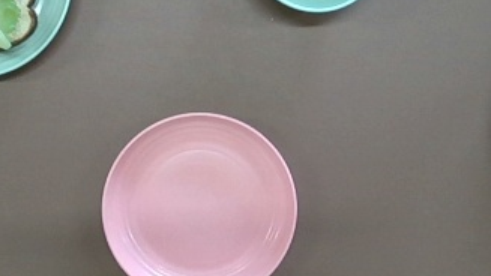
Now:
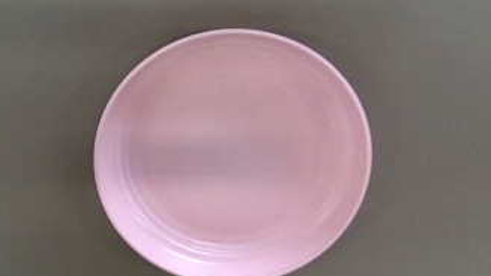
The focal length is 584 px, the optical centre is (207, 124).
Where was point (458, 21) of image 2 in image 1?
[346, 102]
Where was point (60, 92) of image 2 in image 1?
[79, 165]
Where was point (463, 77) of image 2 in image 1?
[356, 140]
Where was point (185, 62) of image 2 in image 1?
[164, 139]
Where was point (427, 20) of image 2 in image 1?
[324, 103]
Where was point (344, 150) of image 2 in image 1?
[278, 195]
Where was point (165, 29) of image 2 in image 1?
[150, 118]
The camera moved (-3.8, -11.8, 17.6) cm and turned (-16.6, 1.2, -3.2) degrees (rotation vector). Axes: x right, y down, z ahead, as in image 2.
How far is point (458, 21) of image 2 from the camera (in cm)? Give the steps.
In image 1: (346, 102)
Lens distortion: small
Corrected for the turn = (346, 102) rotated by (16.6, -1.2, 3.2) degrees = (346, -66)
Shift in x = 346 − 458 = -112 px
Pixels from centre = 346 − 207 = 139 px
Depth = (focal length × move right − pixels from centre × move ahead) ÷ shift = (584 × (-3.8) − 139 × 17.6) ÷ (-112) = (-2219.2 − 2446.4) ÷ (-112) = -4665.6 ÷ (-112) = 41.7 cm
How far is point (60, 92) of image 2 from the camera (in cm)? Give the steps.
In image 1: (79, 165)
Lens distortion: small
Corrected for the turn = (79, 165) rotated by (16.6, -1.2, 3.2) degrees = (65, -14)
Shift in y = -14 − 92 = -106 px
Pixels from centre = -14 − 124 = -138 px
Depth = (focal length × move down − pixels from centre × move ahead) ÷ shift = (584 × (-11.8) − (-138) × 17.6) ÷ (-106) = (-6891.2 − (-2428.8)) ÷ (-106) = -4462.4 ÷ (-106) = 42.1 cm
